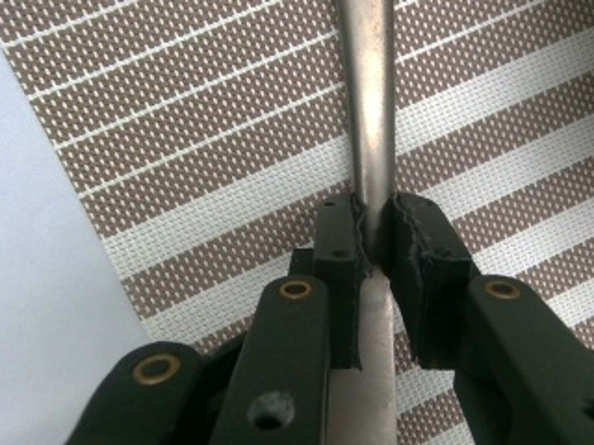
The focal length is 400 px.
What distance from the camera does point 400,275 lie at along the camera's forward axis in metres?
0.088

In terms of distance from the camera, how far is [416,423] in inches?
4.53

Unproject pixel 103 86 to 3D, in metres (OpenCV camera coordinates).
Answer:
(-0.048, -0.034, 0.105)

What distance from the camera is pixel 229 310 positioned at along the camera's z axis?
0.111 metres

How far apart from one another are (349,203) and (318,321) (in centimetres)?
3.6

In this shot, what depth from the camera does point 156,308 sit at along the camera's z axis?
0.360 feet

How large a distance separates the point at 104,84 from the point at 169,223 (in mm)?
38

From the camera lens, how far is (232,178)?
4.24 inches

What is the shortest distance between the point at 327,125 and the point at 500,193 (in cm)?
5.3

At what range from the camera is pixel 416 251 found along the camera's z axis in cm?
7.8

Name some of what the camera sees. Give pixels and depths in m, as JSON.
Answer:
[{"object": "striped placemat", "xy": [171, 139], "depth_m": 0.106}, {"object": "silver knife", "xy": [372, 112], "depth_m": 0.090}]

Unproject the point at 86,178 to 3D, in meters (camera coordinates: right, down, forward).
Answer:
(-0.053, -0.011, 0.107)

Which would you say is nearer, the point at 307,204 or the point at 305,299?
the point at 305,299

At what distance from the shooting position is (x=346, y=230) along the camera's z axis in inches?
3.18

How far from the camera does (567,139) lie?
109 mm

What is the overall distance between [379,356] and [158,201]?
68mm

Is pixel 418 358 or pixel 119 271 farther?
pixel 119 271
